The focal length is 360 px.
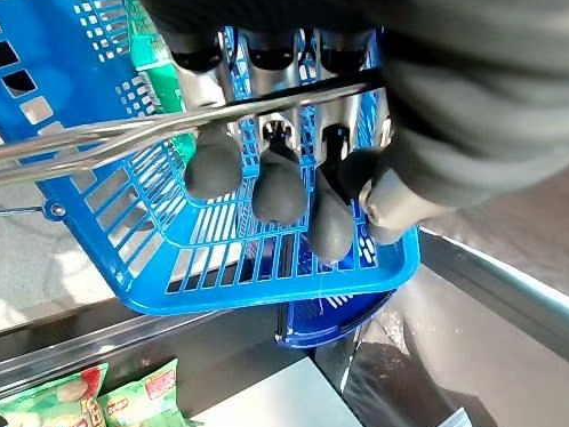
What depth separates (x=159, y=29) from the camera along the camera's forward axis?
94 mm

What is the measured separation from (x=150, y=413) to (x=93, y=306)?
0.855 ft

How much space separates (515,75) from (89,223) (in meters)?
0.301

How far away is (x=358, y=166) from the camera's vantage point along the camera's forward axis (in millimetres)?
121

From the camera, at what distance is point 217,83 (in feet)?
0.377

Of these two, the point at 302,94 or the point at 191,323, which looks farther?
the point at 191,323

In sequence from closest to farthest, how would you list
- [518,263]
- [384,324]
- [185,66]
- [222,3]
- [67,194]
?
[222,3]
[185,66]
[67,194]
[518,263]
[384,324]

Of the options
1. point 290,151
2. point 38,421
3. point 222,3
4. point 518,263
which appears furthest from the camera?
point 518,263

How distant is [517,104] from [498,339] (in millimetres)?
870

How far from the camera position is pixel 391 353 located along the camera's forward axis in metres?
1.031

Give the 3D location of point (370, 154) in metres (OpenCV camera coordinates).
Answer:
(0.029, -0.020, 0.122)

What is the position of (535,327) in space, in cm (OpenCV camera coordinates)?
(48.1, 21.9, 68.8)

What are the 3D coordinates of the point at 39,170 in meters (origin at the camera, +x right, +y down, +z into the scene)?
(-0.096, -0.017, 0.140)

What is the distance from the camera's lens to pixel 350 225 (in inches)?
5.20

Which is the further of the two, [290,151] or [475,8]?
[290,151]

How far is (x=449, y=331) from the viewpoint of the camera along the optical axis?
2.830 feet

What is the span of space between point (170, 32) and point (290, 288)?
0.241 metres

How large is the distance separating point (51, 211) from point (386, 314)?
95.4 centimetres

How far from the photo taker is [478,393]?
814 millimetres

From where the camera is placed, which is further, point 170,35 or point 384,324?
point 384,324

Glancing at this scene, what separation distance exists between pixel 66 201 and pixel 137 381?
53.9cm

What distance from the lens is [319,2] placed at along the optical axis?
0.229 ft

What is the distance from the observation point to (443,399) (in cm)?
89.5
